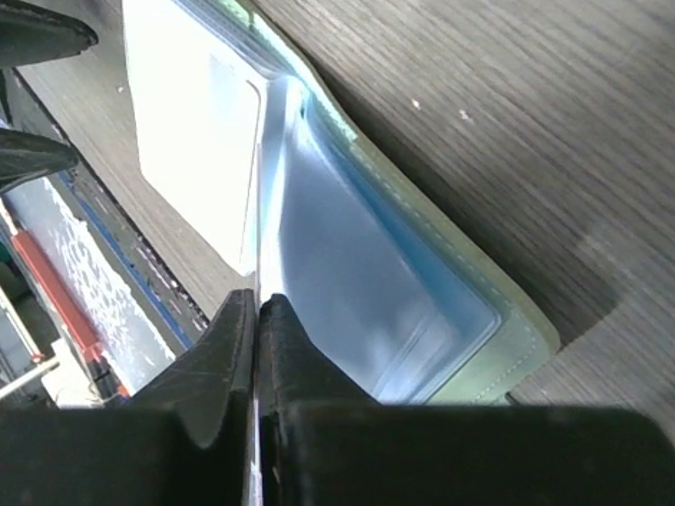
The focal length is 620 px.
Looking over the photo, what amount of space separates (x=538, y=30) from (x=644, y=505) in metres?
0.080

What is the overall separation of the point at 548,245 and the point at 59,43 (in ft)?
0.663

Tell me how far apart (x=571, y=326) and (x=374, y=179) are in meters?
0.049

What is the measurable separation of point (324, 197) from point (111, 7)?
0.127 meters

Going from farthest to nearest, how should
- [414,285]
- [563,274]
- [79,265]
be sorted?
[79,265]
[414,285]
[563,274]

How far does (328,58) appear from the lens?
0.138 metres

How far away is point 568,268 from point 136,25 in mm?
135

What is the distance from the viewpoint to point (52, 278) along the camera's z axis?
0.807 m

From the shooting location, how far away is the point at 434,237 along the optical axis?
0.429ft

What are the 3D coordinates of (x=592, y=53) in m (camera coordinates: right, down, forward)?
(0.036, -0.029, 0.092)

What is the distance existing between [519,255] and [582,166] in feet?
0.087

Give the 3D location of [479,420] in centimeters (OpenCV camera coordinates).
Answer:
(0.8, 0.9, 3.5)

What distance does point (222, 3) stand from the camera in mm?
152

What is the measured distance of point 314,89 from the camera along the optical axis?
0.459ft

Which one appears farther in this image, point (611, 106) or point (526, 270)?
point (526, 270)

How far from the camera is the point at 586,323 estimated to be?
0.400ft

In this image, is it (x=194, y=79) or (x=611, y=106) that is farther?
(x=194, y=79)

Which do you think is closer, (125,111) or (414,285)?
(414,285)

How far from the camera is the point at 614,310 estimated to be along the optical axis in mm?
115

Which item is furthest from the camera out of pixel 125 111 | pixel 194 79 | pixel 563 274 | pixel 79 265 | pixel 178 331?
pixel 79 265

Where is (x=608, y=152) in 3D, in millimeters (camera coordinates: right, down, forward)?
(41, -15, 99)

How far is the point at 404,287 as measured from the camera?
0.468 ft

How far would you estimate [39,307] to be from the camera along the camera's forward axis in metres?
3.897
